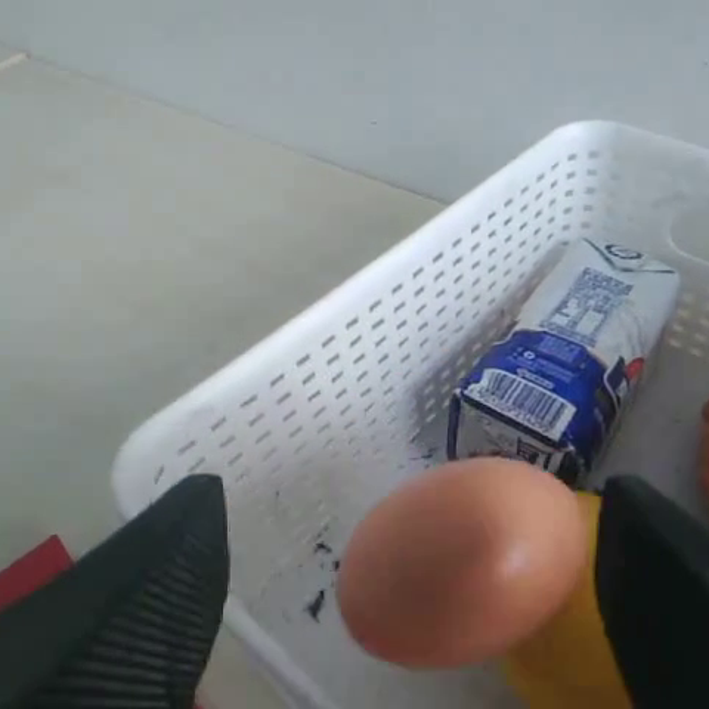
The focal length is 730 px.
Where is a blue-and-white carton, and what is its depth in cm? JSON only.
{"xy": [562, 370], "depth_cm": 23.1}
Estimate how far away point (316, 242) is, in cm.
37.6
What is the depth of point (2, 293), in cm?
35.9
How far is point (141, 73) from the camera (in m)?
0.49
